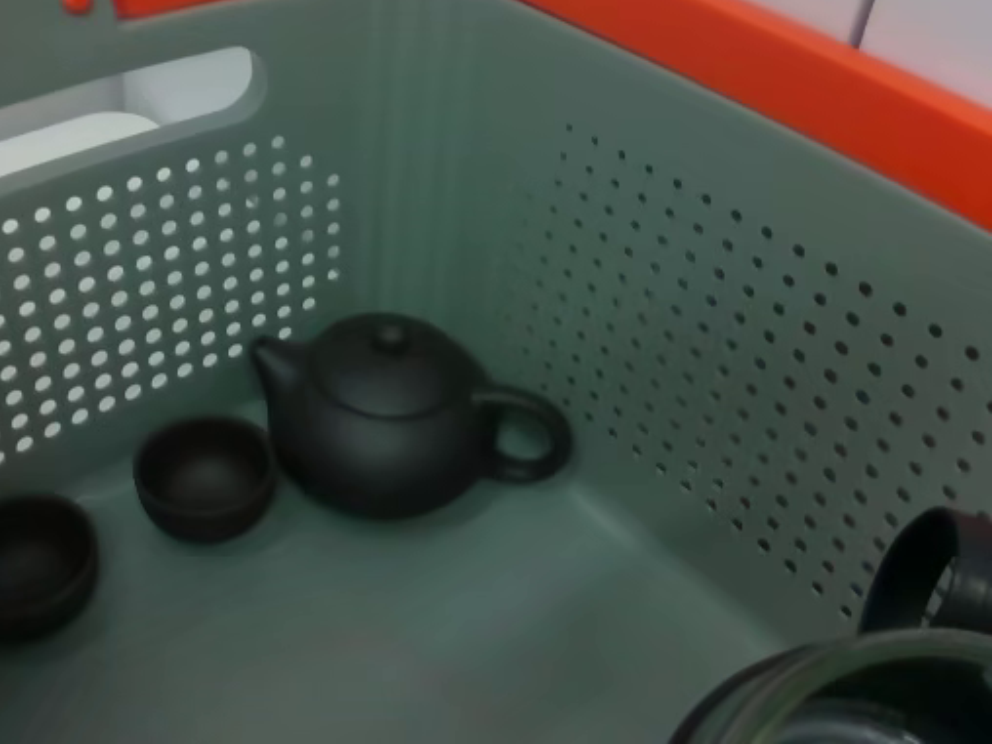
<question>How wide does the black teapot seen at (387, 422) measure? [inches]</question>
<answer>The physical width of the black teapot seen at (387, 422) comes out to 3.4 in.</answer>
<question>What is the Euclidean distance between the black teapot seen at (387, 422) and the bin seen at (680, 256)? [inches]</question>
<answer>In the real scene, the black teapot seen at (387, 422) and the bin seen at (680, 256) are separated by 4.4 in, point to point.</answer>
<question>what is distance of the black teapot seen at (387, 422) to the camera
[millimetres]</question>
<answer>From the lens, the black teapot seen at (387, 422) is about 400 mm away.</answer>
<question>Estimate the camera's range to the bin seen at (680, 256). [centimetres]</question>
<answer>From the viewpoint of this photo, the bin seen at (680, 256) is 35.6 cm away.</answer>
